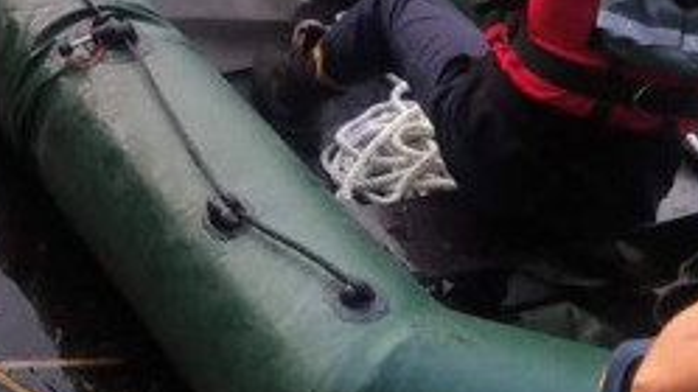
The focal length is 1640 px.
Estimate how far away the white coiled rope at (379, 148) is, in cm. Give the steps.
Edge pixels: (389, 77), (446, 191)
Real span ≈ 25.5 cm
Apparent span = √((446 - 389)² + (191 - 77)²) = 127 px
Distance = focal length × real span / apparent span = 1640 × 25.5 / 127 = 329.3 cm
